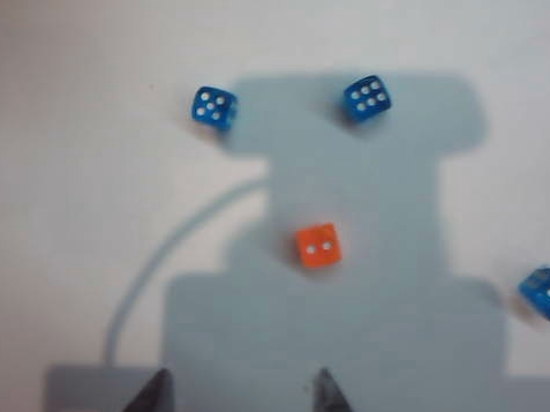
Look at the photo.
| end effector tip to the orange die at (x=318, y=246) distance | 2.6 inches |
